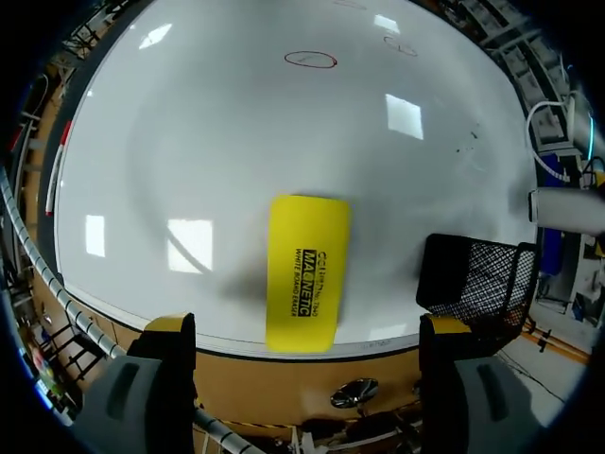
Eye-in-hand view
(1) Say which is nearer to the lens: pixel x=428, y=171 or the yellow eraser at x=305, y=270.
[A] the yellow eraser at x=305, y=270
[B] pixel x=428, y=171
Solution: [A]
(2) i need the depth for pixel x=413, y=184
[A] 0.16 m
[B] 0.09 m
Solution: [A]
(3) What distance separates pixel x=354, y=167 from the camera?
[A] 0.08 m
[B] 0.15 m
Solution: [B]
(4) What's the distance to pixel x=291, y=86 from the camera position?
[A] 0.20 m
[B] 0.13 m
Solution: [B]
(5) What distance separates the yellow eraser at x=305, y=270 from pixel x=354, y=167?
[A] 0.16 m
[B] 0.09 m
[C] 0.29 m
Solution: [B]
